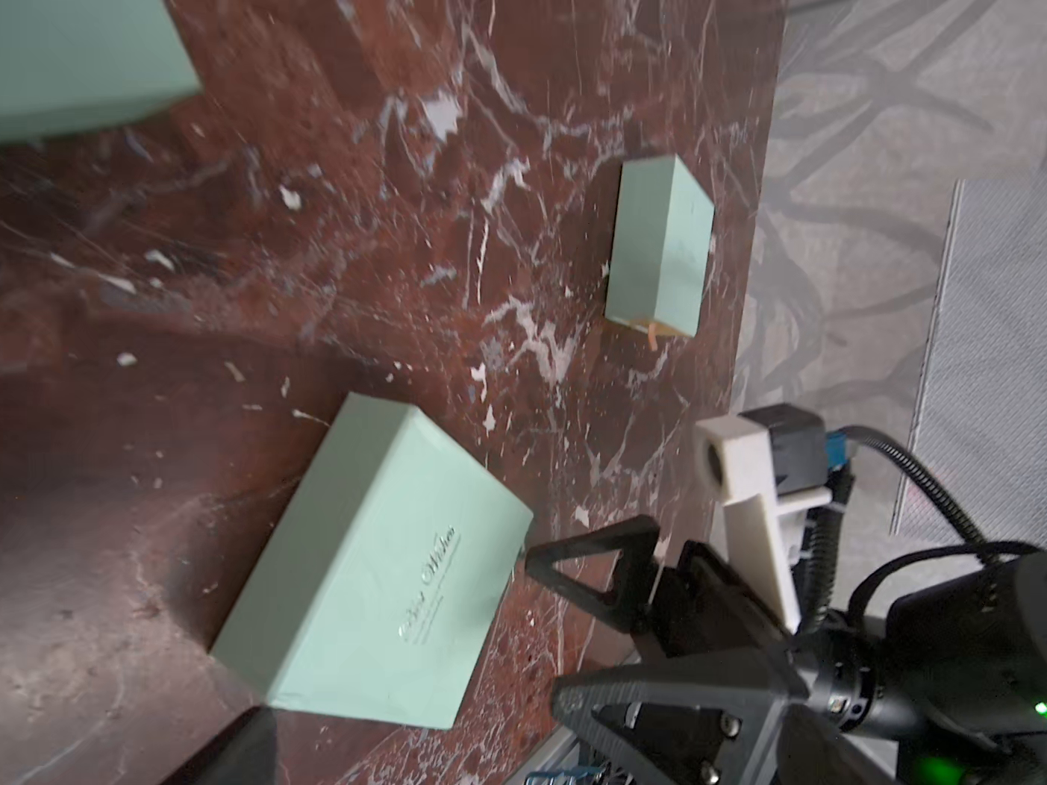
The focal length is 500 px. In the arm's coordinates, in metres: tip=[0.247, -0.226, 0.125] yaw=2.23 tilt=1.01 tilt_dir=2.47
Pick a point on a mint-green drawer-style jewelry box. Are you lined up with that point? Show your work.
Mint-green drawer-style jewelry box: pixel (361, 617)
Spot straight below the gripper: (219, 568)
Offset right in the image ~ 0.023 m
Offset up in the image ~ -0.016 m
Image right, in the arm's axes = (cos(yaw), sin(yaw)) = (cos(2.23), sin(2.23)) = (-0.612, 0.790)
Image up, in the arm's axes = (-sin(yaw), cos(yaw)) = (-0.790, -0.612)
Move = offset right * image right + offset up * image up = 0.023 * (-0.612, 0.790) + (-0.016) * (-0.790, -0.612) = (-0.001, 0.028) m
Goal = tip + move = (0.247, -0.226) + (-0.001, 0.028) = (0.246, -0.198) m
Length of the move = sqrt((-0.001)**2 + 0.028**2) = 0.028 m
Lined up (within 0.02 m)? 0.028 >= 0.02, so no
